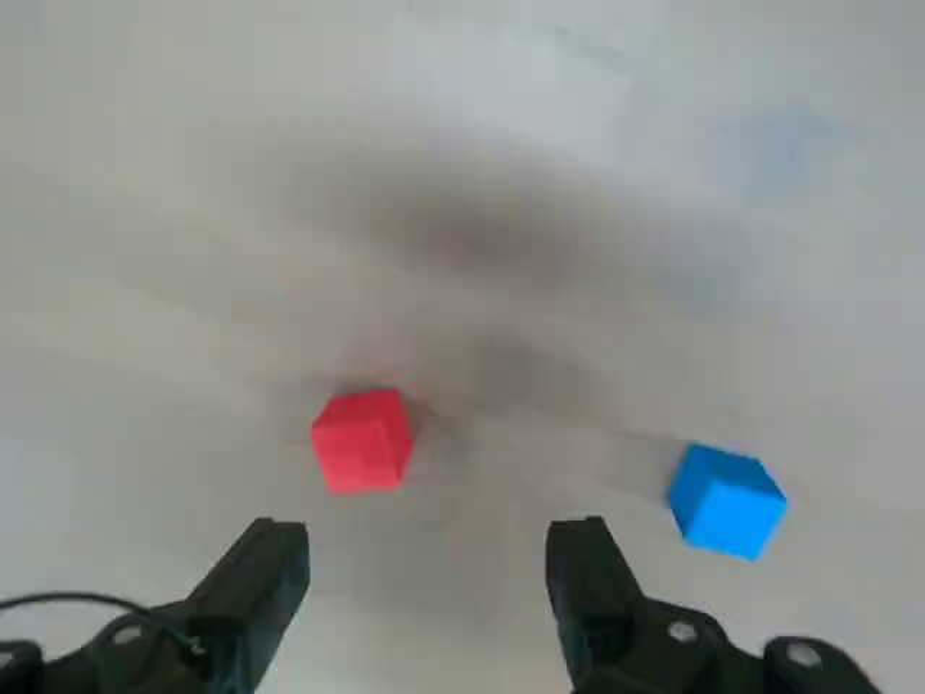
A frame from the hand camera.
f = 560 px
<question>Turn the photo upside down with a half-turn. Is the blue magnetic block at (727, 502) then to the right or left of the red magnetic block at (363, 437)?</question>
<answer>left</answer>
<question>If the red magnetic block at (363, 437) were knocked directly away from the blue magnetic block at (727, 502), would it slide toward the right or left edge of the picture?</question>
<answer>left</answer>
